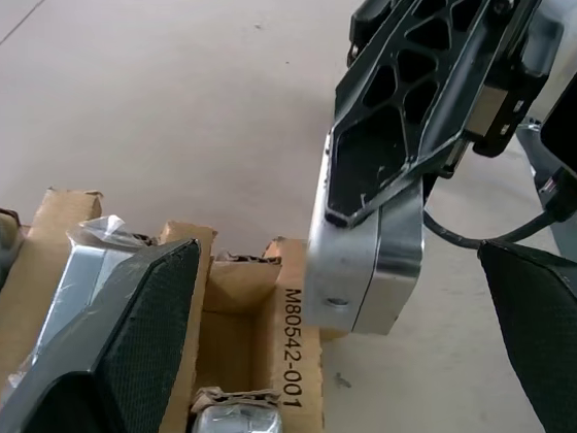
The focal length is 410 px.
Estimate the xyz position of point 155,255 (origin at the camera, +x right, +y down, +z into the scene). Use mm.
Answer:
(-27, 8, 84)

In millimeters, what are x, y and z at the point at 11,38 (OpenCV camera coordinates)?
(-149, -96, 223)

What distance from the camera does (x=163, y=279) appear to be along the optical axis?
79 mm

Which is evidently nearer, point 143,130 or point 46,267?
point 46,267

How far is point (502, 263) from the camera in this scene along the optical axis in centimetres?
9.0

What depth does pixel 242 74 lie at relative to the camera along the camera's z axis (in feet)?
0.862

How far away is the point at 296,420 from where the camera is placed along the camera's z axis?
129 mm

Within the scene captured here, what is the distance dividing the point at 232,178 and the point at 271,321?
0.086 metres

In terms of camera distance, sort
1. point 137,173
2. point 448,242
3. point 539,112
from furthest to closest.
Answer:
point 448,242
point 137,173
point 539,112

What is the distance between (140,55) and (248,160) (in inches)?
3.80

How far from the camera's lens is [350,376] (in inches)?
6.75

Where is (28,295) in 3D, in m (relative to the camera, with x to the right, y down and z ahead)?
(-0.081, 0.025, 0.128)

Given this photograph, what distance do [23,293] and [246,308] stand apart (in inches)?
3.03

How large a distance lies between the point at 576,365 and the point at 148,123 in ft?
0.676

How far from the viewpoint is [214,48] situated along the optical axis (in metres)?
0.268

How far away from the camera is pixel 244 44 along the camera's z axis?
28.1cm

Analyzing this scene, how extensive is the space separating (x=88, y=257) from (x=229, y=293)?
2.05 inches

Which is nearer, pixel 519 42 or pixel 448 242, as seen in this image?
pixel 519 42

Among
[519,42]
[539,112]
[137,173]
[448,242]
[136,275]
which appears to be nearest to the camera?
[136,275]

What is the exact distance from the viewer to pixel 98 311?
0.066 m

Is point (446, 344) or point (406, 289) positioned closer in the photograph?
point (406, 289)

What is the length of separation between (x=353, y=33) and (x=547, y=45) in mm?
50

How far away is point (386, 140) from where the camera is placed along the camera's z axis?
3.41 inches
